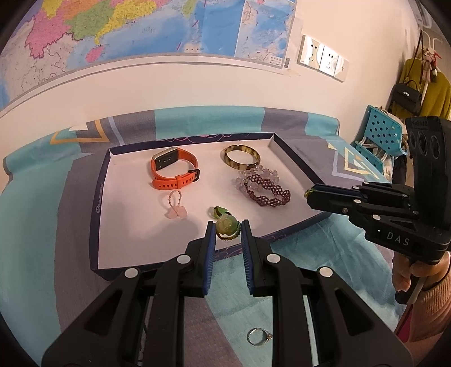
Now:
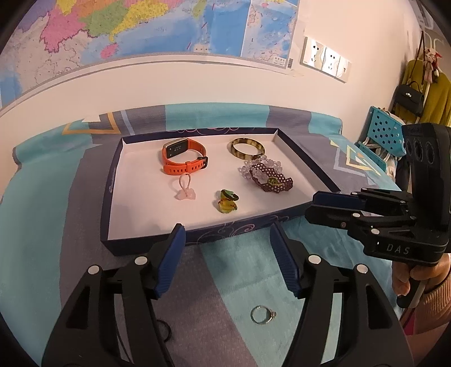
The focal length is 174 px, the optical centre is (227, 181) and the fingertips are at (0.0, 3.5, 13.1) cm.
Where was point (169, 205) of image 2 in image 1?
[160, 225]
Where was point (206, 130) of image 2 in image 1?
[198, 138]
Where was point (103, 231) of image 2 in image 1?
[92, 258]
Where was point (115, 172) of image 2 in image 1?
[102, 189]
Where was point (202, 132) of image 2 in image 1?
[193, 140]
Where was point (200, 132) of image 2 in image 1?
[191, 140]
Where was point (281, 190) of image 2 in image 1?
[278, 205]
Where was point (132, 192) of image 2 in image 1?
[121, 210]
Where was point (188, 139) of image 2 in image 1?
[179, 149]
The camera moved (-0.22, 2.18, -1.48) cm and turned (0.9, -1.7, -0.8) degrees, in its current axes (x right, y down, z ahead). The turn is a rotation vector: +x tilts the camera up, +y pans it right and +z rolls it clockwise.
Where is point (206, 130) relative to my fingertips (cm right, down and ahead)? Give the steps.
In image 1: (198, 138)
Lens distortion: small
Corrected for the turn = (198, 138) rotated by (-0.9, 1.7, 0.8) degrees = (204, 141)
Parallax in y = 141 − 130 = 11 px
Pixels from centre = 141 − 181 = -40 px
Depth = (focal length × move down − pixels from centre × move ahead) / parallax = (174 × 2.18 − (-40) × (-1.48)) / 11 = (379.32 − 59.2) / 11 = 320.12 / 11 = 29.1 cm
Right of the camera ≈ -3.5 cm
Down from the camera ≈ -8.9 cm
From the fingertips = (right, down, depth) − fingertips = (-3.5, -8.9, 29.1) − (0.0, 3.5, 13.1) = (-3.5, -12.4, 16.0) cm
Between the fingers? no
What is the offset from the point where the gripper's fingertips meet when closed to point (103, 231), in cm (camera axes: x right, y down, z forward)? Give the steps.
In image 1: (92, 258)
Lens distortion: too large to triangulate
Depth ≈ 12.2 cm
Right of the camera ≈ -11.1 cm
Down from the camera ≈ 4.4 cm
From the fingertips = (right, down, depth) − fingertips = (-11.1, 4.4, 12.2) − (0.0, 3.5, 13.1) = (-11.1, 0.9, -0.9) cm
Between the fingers? no
